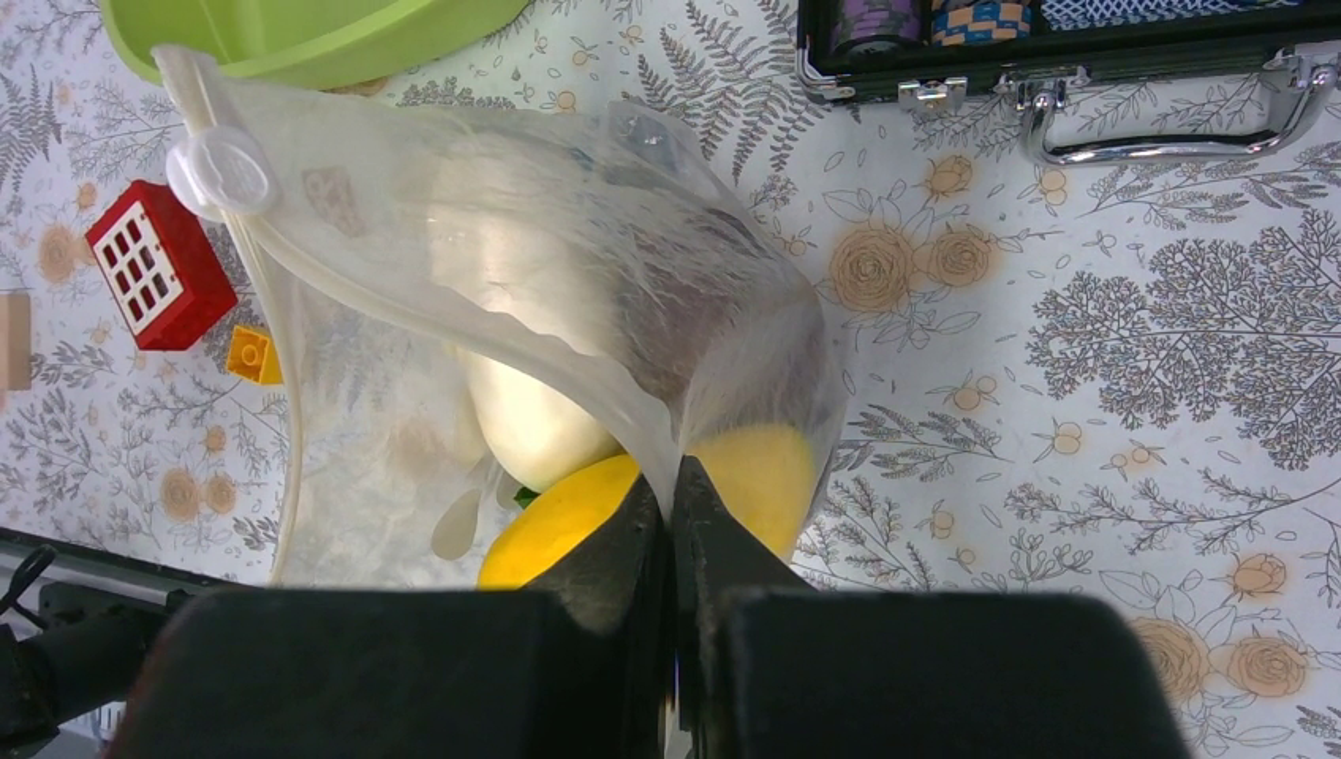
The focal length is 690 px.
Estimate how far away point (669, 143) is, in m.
0.355
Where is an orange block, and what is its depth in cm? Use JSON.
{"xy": [252, 356], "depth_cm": 44.1}
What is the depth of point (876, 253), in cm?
33.6
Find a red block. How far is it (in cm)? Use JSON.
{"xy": [147, 261], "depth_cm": 44.9}
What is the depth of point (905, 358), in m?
0.334
